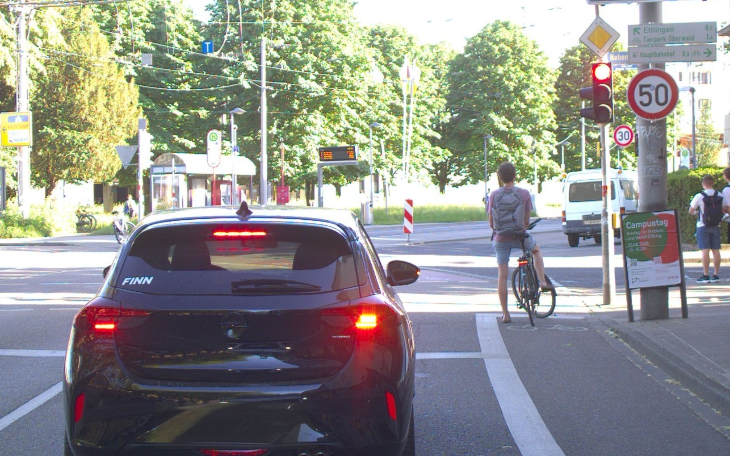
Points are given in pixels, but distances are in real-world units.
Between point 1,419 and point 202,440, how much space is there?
12.4ft

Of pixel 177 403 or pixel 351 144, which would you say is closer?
pixel 177 403

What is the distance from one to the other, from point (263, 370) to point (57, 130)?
185ft

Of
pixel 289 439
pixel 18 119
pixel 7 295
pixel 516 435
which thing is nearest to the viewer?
pixel 289 439

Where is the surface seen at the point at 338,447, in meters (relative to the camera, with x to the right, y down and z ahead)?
(-0.12, 0.98, 6.86)

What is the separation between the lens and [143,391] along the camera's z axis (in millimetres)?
6901

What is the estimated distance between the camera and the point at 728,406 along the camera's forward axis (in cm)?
1076

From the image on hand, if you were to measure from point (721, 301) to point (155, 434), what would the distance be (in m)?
15.1

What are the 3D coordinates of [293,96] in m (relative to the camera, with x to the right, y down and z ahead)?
(-3.60, -6.58, 77.11)

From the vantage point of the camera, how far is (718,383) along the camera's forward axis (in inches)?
453

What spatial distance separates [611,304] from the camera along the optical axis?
20.9 metres

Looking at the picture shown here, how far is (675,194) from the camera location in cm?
3829

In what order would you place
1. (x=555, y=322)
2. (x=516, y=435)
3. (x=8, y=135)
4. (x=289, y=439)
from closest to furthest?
(x=289, y=439), (x=516, y=435), (x=555, y=322), (x=8, y=135)

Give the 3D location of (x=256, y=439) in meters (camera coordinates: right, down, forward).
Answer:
(-0.49, 0.94, 6.85)

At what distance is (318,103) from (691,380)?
211ft

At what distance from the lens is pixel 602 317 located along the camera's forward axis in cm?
1902

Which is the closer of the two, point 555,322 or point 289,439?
point 289,439

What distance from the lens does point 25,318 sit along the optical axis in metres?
18.4

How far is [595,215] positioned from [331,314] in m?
38.2

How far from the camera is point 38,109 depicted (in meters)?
55.0

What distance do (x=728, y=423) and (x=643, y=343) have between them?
4.97 meters

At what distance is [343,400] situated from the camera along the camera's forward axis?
6.90 meters

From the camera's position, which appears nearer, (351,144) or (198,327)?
(198,327)
